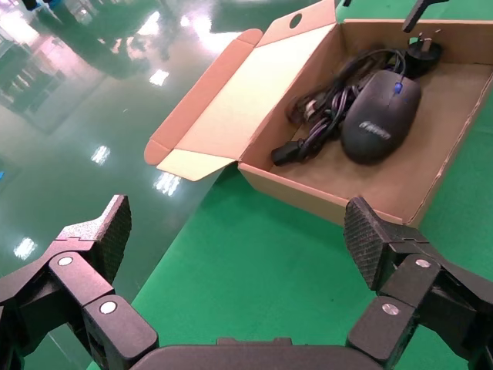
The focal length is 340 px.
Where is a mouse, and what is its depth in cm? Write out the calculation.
Location: (380, 116)
Endpoints: (357, 163), (401, 75)
Span in pixels = sqrt((401 - 357)^2 + (163 - 75)^2) = 98 px
Actual span ≈ 9.7 cm
Depth = focal length * actual span / span in pixels = 340 * 9.7 / 98 = 33.7 cm
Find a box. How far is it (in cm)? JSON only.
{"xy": [226, 125], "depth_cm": 45.6}
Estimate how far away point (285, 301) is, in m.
0.317
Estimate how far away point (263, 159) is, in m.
0.396
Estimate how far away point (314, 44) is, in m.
0.424
